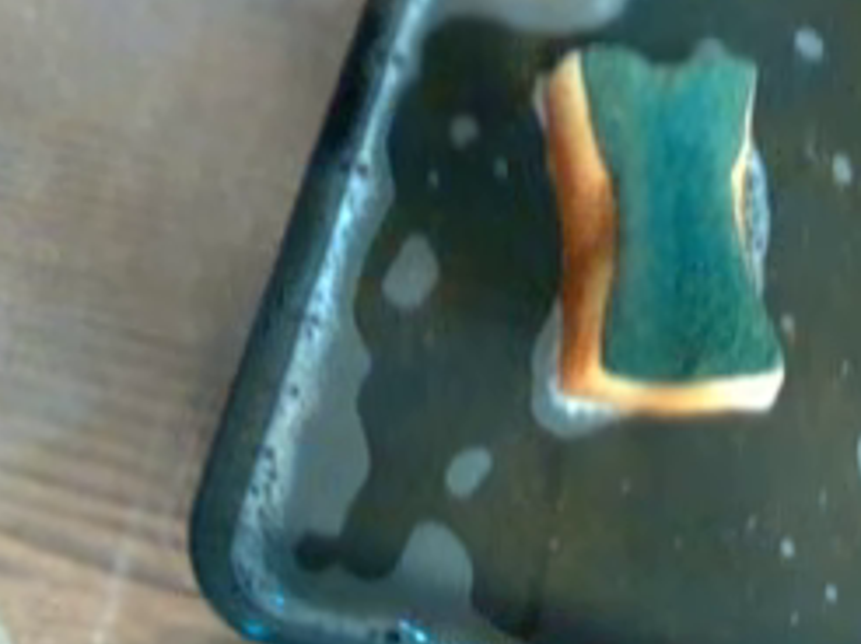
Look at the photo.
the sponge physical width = 5 centimetres
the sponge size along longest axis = 9 centimetres
